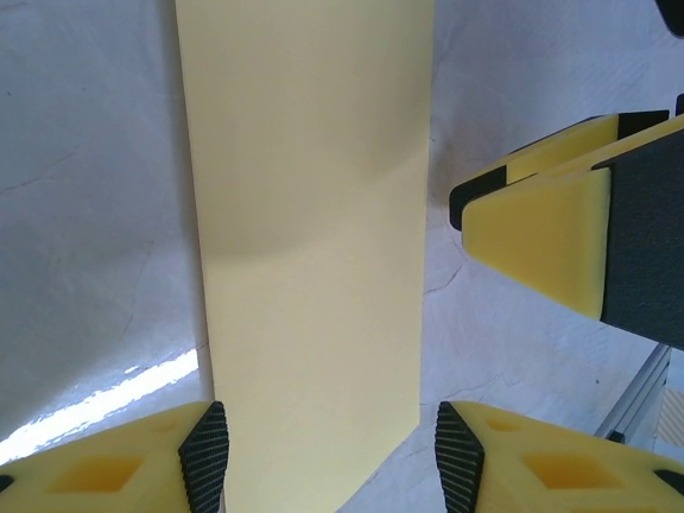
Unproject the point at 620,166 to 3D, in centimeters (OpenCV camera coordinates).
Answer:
(5.9, -1.9, 10.0)

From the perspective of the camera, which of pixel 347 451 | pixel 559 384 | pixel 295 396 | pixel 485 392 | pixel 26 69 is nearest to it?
pixel 26 69

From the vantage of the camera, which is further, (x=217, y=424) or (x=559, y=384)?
(x=559, y=384)

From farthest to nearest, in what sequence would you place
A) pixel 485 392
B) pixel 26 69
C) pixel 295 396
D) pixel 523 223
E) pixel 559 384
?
pixel 559 384
pixel 485 392
pixel 295 396
pixel 523 223
pixel 26 69

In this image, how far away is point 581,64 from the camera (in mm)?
250

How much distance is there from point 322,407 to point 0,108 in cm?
12.2

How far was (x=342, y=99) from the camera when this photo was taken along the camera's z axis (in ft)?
0.446

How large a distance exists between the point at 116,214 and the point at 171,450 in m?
0.053

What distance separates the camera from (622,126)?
0.159 m

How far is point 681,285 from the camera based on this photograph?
102 mm

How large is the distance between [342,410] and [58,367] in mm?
97

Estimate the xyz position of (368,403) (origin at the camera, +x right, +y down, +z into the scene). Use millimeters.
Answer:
(10, 55, 176)

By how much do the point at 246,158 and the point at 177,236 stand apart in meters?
0.026

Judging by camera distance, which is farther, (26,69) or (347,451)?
(347,451)

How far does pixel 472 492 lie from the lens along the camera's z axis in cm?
7.5

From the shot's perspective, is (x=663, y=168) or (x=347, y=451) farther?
(x=347, y=451)

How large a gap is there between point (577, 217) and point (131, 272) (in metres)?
0.101

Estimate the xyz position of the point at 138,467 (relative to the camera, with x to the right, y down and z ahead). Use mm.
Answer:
(-29, 30, 66)

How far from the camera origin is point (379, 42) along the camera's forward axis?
0.142 meters

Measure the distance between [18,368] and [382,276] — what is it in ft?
0.364

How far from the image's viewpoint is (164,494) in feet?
0.200

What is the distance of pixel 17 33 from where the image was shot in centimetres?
7.9

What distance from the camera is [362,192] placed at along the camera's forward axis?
0.150 m
